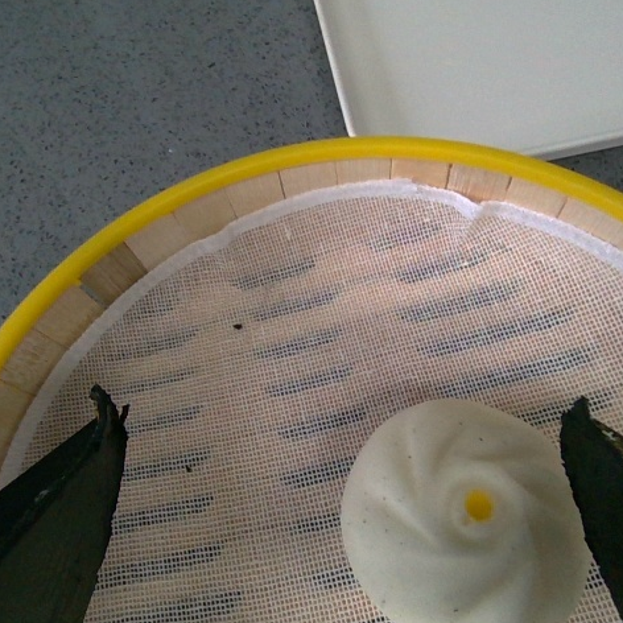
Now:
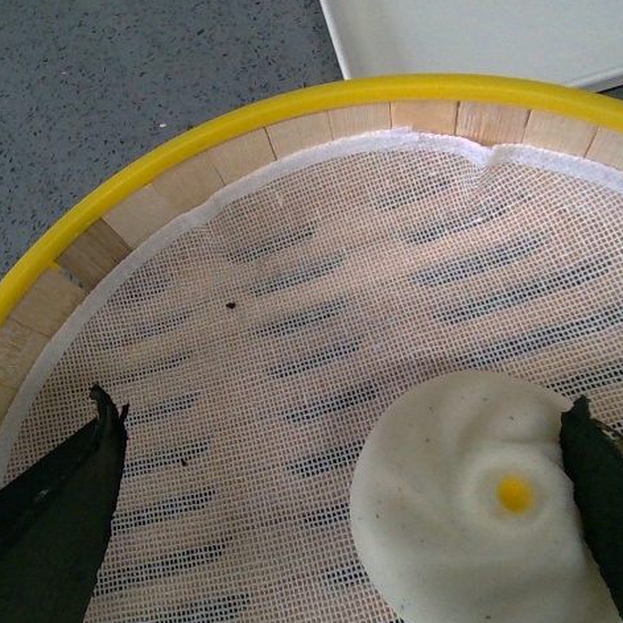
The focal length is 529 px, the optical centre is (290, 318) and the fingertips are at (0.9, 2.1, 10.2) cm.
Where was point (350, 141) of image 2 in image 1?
[355, 187]
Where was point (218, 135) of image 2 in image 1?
[236, 175]
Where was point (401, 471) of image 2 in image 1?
[386, 482]
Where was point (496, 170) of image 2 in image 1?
[483, 222]
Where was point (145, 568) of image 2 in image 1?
[148, 564]
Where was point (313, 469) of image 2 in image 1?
[308, 480]
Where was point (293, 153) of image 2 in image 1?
[302, 193]
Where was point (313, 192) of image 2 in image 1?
[318, 228]
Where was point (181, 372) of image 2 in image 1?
[189, 385]
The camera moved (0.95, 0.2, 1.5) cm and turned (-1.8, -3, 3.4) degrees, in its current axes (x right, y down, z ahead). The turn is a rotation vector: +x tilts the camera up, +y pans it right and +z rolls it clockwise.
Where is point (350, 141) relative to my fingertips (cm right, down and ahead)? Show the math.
Same point in image 1: (355, 187)
Lens distortion: small
With the camera's turn undone = (355, 187) rotated by (1.8, 3, -3.4) degrees = (375, 164)
Parallax in x = 375 - 350 = 25 px
Pixels from centre = 375 - 290 = 85 px
Depth = (focal length × move right - pixels from centre × move ahead) / parallax = (529 × 0.95 - 85 × 1.5) / 25 = (502.55 - 127.5) / 25 = 375.05 / 25 = 15.0 cm
Right of the camera = (x - centre x) × depth / focal length = (350 - 290) × 15.0 / 529 = 1.7 cm
Down from the camera = (y - centre y) × depth / focal length = (141 - 318) × 15.0 / 529 = -5.0 cm
Offset = (right, down, depth) - fingertips = (1.7, -5.0, 15.0) - (0.9, 2.1, 10.2) = (0.8, -7.1, 4.8) cm
Between the fingers? no
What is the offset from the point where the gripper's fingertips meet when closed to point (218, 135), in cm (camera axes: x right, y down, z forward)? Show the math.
Same point in image 1: (236, 175)
Lens distortion: small
With the camera's turn undone = (236, 175) rotated by (1.8, 3, -3.4) degrees = (255, 160)
Parallax in x = 255 - 218 = 37 px
Pixels from centre = 255 - 290 = -35 px
Depth = (focal length × move right - pixels from centre × move ahead) / parallax = (529 × 0.95 - (-35) × 1.5) / 37 = (502.55 - (-52.5)) / 37 = 555.05 / 37 = 15.0 cm
Right of the camera = (x - centre x) × depth / focal length = (218 - 290) × 15.0 / 529 = -2.0 cm
Down from the camera = (y - centre y) × depth / focal length = (135 - 318) × 15.0 / 529 = -5.2 cm
Offset = (right, down, depth) - fingertips = (-2.0, -5.2, 15.0) - (0.9, 2.1, 10.2) = (-2.9, -7.3, 4.8) cm
Between the fingers? no
